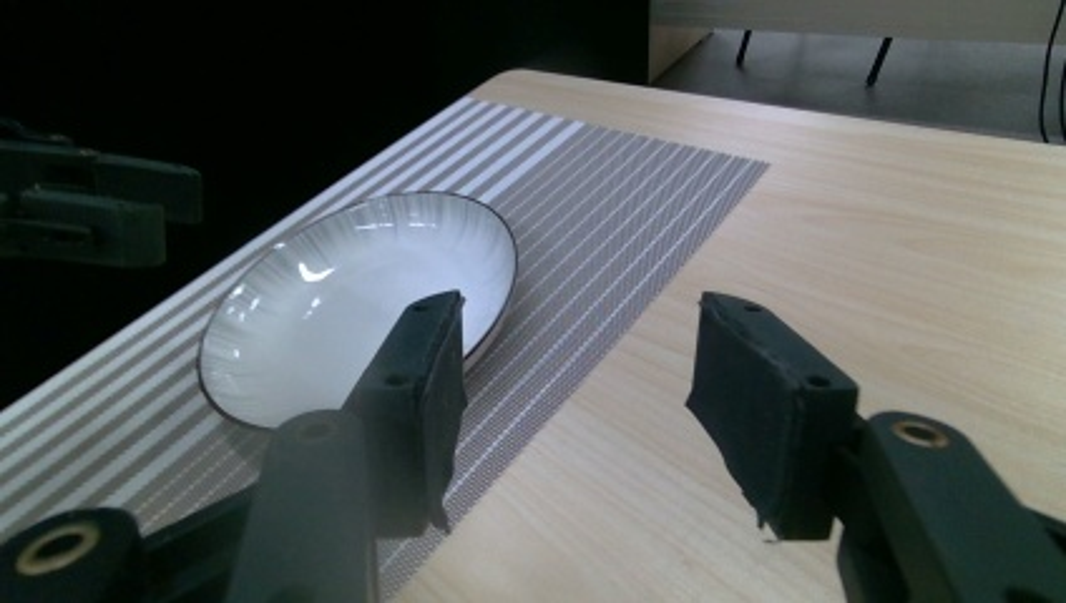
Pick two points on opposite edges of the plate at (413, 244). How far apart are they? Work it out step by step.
Physical span ≈ 17.9 cm
Opposite edges: (199, 351), (515, 252)
Apparent span = √((515 - 199)² + (351 - 252)²) = 331 px
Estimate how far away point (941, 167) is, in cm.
30.9
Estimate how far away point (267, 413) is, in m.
0.270
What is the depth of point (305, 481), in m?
0.058
